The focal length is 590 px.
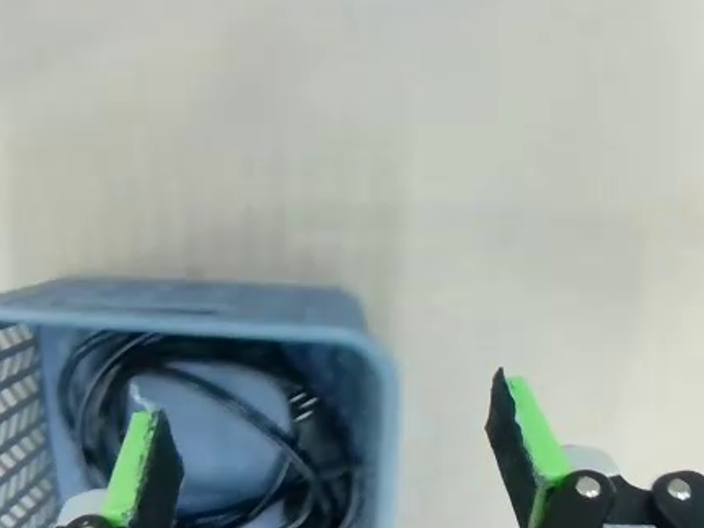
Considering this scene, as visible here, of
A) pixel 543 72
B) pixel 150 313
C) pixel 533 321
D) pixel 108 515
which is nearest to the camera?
pixel 108 515

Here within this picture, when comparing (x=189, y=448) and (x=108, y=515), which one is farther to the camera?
(x=189, y=448)

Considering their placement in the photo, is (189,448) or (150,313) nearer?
(150,313)

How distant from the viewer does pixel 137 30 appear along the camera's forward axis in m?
0.310

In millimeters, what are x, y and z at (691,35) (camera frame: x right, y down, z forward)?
(209, -140, 303)

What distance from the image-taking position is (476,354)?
1.101ft

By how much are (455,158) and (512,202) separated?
4.1 centimetres

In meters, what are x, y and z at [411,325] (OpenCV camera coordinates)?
(0.034, 0.035, 0.334)

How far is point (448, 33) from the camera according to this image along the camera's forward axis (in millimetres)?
308

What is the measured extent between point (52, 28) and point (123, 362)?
0.678 feet

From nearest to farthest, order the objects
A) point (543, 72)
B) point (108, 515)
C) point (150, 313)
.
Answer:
point (108, 515) < point (150, 313) < point (543, 72)

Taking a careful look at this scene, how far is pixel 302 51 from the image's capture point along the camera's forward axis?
1.020 feet

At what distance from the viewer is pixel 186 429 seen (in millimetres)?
343

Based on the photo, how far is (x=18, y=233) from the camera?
329mm

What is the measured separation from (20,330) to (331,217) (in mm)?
197

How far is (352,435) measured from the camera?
1.098 feet

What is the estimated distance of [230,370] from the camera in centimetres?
33.4

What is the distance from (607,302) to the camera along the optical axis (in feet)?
1.082

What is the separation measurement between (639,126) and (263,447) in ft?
0.968

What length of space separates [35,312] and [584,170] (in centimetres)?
28.8

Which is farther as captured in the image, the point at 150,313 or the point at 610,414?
the point at 610,414

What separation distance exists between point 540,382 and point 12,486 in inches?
12.76

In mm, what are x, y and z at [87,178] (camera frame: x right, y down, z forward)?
(-156, -51, 324)
